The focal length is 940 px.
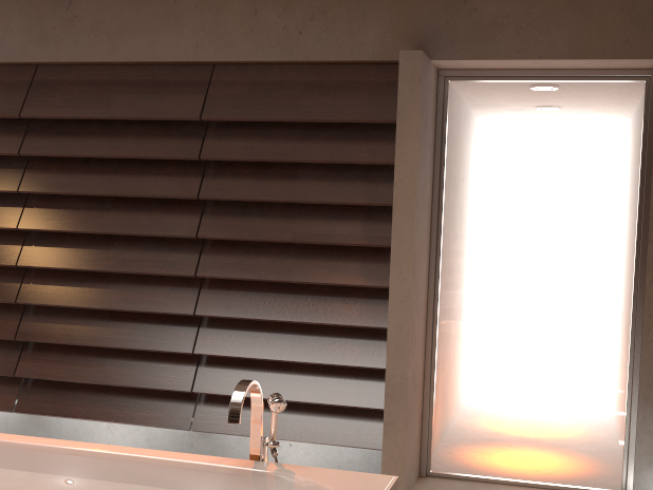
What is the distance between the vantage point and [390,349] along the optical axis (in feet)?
13.5

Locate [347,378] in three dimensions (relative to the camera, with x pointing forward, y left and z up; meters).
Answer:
(4.43, -0.10, -0.63)

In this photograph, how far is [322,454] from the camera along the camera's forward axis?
4576 mm

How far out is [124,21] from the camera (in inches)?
185

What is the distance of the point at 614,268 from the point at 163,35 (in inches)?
96.5

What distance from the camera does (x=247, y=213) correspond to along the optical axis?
4537 millimetres

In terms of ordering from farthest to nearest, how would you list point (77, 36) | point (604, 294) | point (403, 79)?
point (77, 36) → point (604, 294) → point (403, 79)

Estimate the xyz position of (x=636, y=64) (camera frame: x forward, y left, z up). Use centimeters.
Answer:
(423, -139, 81)

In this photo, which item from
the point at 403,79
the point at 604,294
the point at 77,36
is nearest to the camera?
the point at 403,79

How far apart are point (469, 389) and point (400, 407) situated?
1.93 feet

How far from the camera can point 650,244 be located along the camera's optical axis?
433 centimetres

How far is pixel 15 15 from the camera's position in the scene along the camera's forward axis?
15.9 ft

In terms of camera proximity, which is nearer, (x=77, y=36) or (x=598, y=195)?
(x=598, y=195)

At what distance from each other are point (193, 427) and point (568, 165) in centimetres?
220

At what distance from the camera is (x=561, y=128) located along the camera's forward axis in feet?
14.6

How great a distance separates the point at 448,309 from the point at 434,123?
2.99 ft

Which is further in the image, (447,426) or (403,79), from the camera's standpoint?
(447,426)

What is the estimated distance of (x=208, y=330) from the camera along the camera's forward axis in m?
4.59

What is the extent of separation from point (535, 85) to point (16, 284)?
2.79 meters

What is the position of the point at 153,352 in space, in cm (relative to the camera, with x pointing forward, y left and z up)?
(470, 87, -54)

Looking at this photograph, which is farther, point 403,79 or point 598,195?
point 598,195

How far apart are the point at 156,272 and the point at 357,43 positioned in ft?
4.80

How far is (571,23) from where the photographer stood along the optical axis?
4.16 m
